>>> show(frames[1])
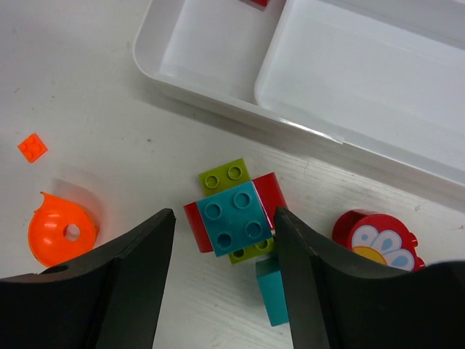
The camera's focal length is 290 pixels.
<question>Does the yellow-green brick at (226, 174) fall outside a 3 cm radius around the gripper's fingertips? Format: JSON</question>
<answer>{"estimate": true}</answer>
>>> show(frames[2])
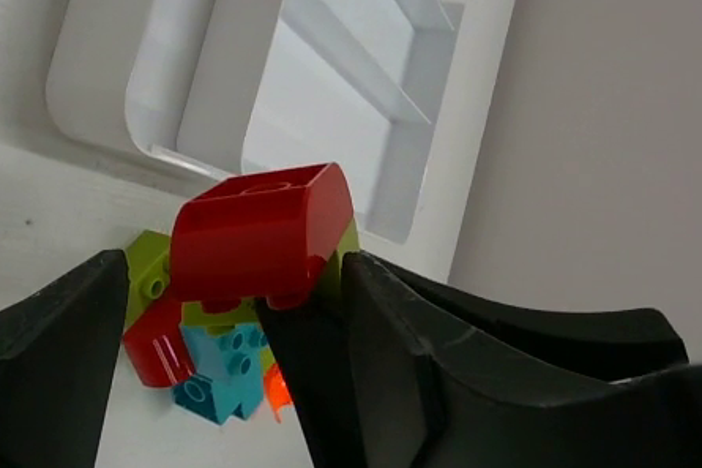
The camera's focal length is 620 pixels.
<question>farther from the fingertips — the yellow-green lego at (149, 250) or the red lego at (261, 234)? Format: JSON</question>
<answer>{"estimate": "yellow-green lego"}</answer>
